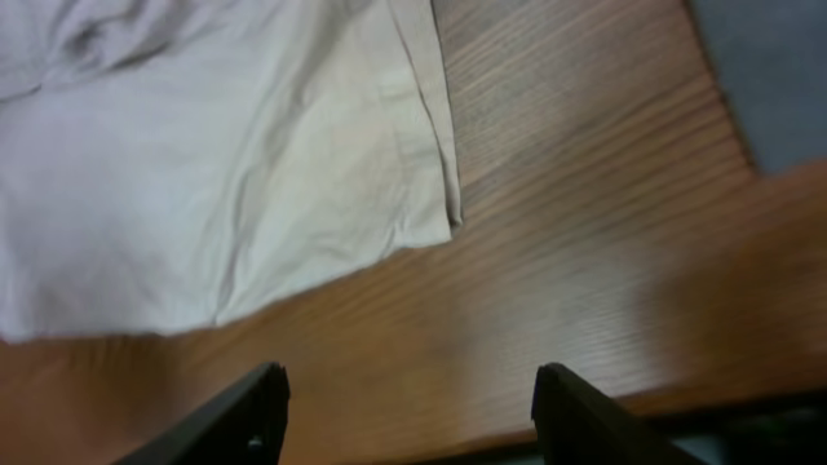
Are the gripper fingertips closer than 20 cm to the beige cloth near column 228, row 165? no
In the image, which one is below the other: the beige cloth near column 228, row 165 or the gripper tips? the gripper tips
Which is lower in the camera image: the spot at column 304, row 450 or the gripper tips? the spot at column 304, row 450
